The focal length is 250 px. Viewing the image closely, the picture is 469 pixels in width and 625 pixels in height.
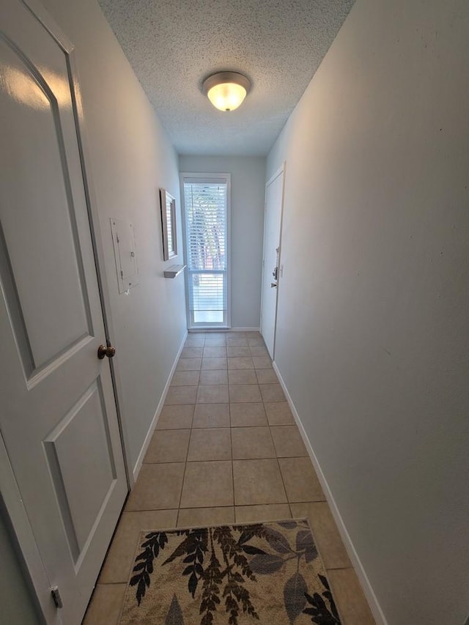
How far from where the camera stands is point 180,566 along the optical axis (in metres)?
1.10

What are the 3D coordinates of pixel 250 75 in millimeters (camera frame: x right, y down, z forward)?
(106, -1518, 1574)

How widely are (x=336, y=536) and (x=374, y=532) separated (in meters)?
0.37

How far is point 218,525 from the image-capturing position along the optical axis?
125 cm

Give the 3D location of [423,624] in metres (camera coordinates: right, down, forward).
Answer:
(0.55, 0.91, 0.72)

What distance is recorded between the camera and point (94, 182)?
1053 mm

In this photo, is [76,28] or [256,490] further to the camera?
[256,490]

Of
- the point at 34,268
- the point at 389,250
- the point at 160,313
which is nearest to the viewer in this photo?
the point at 34,268

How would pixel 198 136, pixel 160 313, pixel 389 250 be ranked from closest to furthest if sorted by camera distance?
pixel 389 250
pixel 160 313
pixel 198 136

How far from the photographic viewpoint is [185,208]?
3.31m

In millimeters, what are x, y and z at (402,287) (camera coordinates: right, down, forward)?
(549, -81, 801)

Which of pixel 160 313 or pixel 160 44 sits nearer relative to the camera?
pixel 160 44

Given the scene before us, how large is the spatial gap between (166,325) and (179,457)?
1.18m

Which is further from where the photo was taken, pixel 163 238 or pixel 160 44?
pixel 163 238

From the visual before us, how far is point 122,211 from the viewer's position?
136 cm

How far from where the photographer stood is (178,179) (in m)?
3.12

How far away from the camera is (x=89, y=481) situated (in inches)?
38.7

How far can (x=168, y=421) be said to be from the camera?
1976mm

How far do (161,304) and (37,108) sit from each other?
159 centimetres

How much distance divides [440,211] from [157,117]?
236cm

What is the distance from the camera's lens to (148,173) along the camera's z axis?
1.85 metres

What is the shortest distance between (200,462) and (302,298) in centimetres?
132

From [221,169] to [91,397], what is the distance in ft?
10.4
